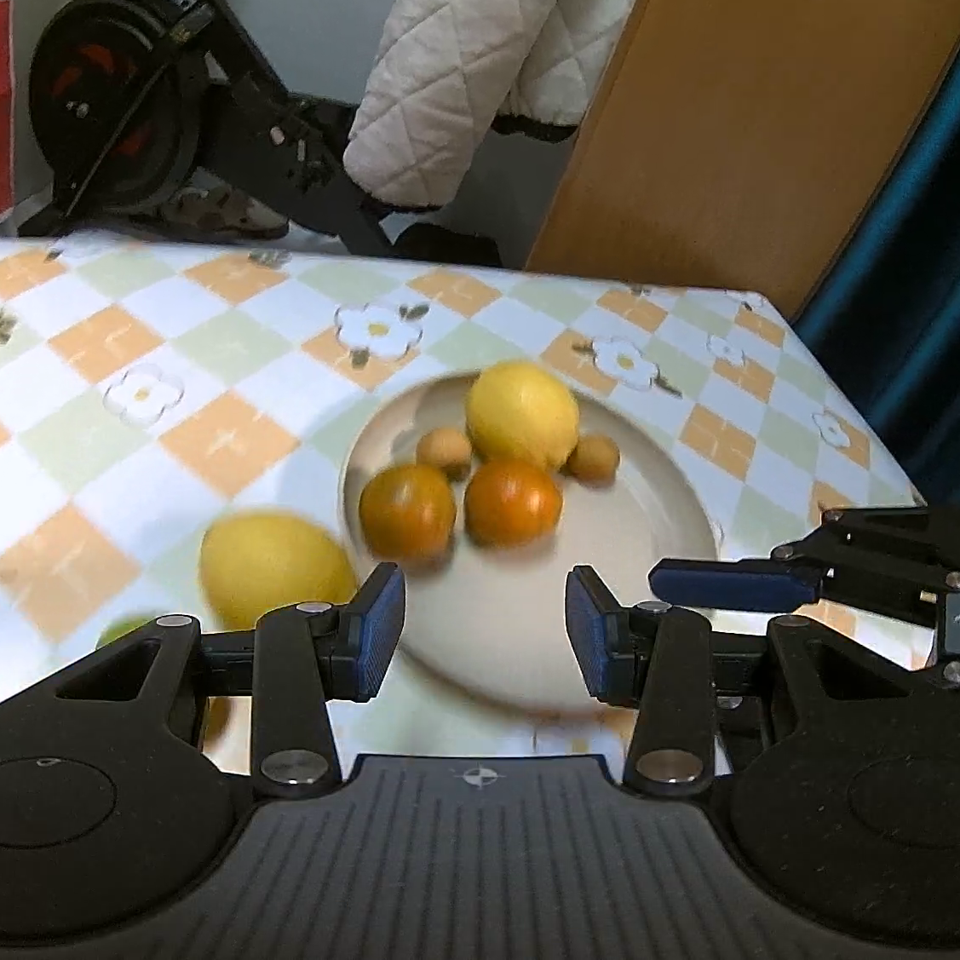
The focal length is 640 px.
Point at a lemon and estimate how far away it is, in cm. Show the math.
Location: (524, 410)
Endpoints: (465, 401), (580, 425)
Size in the image = √((580 − 465)² + (425 − 401)²) = 117 px
Physical size ≈ 5.9 cm
Distance = focal length × physical size / size in the image = 640 × 5.9 / 117 = 32.3 cm
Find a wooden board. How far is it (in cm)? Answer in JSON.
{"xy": [754, 72], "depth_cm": 49.9}
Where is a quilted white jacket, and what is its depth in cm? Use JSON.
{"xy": [487, 25], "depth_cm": 61.9}
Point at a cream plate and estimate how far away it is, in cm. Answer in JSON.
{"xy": [680, 498], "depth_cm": 34.4}
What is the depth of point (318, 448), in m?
0.321
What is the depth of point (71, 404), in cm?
28.7
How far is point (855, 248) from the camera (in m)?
0.583
